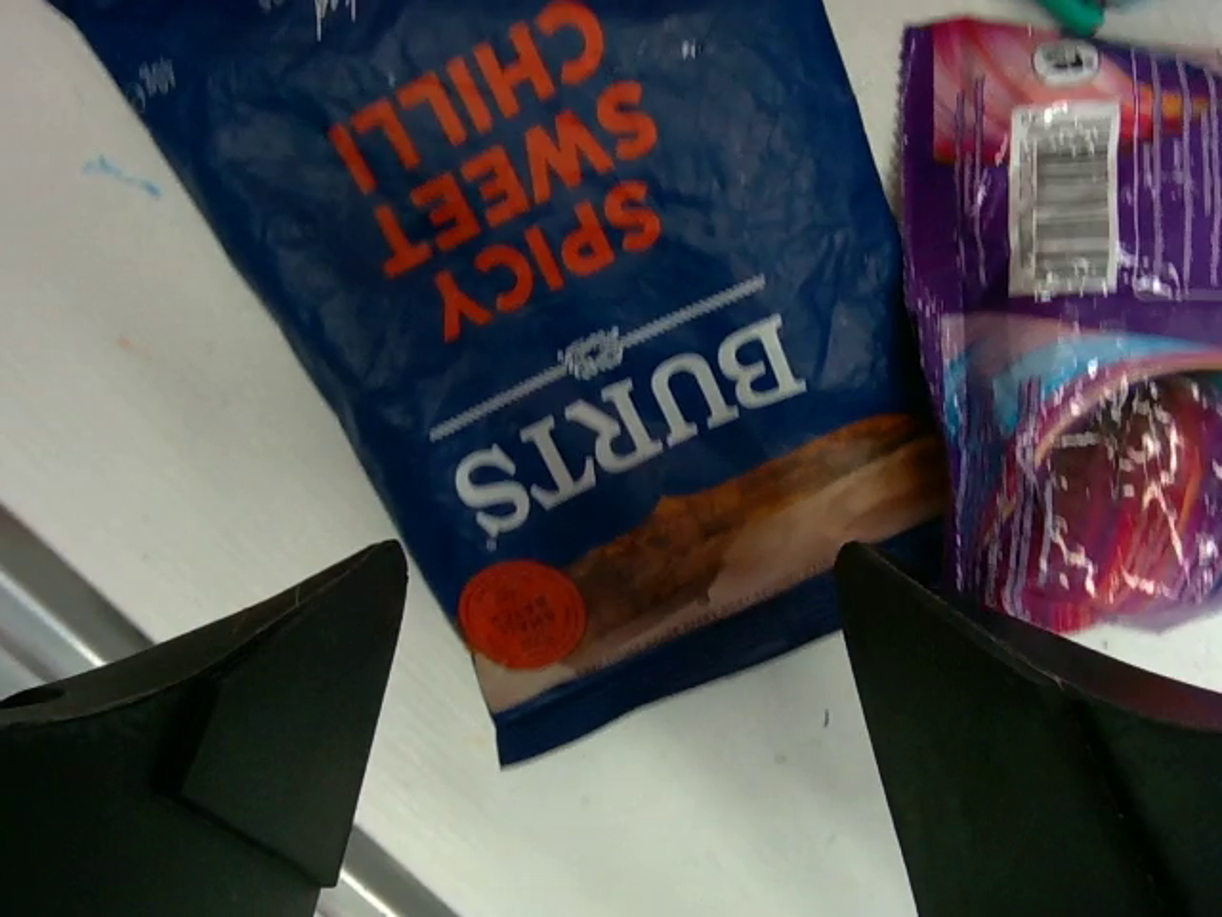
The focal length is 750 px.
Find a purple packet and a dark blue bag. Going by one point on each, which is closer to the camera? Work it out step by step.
Purple packet: pixel (1062, 157), depth ≈ 14.0 cm
Dark blue bag: pixel (569, 249), depth ≈ 16.0 cm
Compare the depths: 14.0 < 16.0
Closer: purple packet
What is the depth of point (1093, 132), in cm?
14.0
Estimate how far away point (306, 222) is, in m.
0.16
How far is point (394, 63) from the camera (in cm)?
14.7
